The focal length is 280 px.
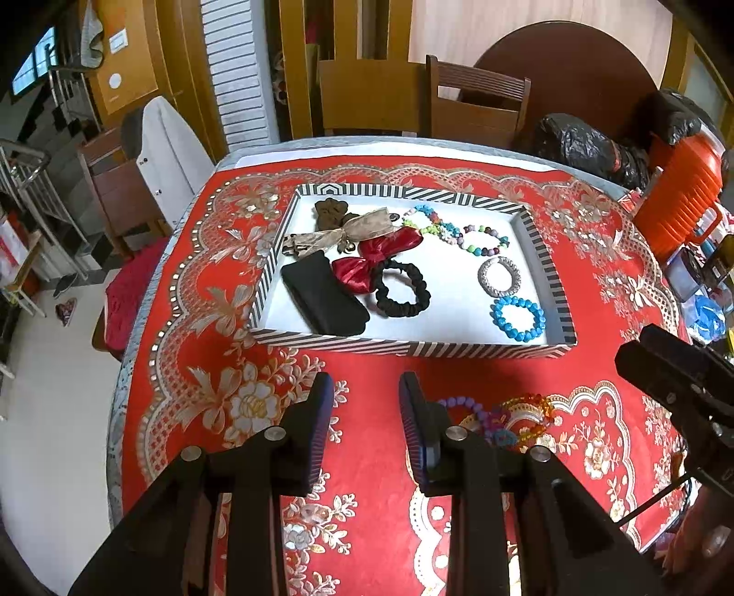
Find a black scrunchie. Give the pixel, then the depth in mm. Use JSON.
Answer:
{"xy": [402, 291], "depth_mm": 305}

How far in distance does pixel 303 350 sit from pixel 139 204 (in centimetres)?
91.5

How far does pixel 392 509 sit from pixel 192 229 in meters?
0.445

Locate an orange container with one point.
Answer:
(684, 197)

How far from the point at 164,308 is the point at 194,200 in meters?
0.233

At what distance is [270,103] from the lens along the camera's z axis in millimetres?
864

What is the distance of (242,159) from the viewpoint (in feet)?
1.584

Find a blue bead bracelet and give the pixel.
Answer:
(519, 319)

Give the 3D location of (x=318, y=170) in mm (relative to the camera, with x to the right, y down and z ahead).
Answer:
(-85, -237, 443)

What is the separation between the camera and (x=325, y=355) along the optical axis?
26.6 centimetres

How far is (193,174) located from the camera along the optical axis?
688 mm

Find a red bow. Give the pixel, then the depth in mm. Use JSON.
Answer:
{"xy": [367, 271], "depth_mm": 294}

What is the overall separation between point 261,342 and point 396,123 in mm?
917

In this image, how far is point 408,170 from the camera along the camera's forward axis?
44.9 cm

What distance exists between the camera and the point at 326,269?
28.4cm

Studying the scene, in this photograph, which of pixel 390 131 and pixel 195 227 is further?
pixel 390 131

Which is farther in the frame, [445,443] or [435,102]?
[435,102]

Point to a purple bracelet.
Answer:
(464,408)

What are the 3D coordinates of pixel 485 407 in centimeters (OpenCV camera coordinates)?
(11.2, 9.4, 23.9)

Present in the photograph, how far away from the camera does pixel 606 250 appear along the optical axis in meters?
0.373

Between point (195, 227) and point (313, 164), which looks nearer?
point (195, 227)

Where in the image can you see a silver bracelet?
(500, 276)

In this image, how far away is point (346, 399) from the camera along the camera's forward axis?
24.3 centimetres
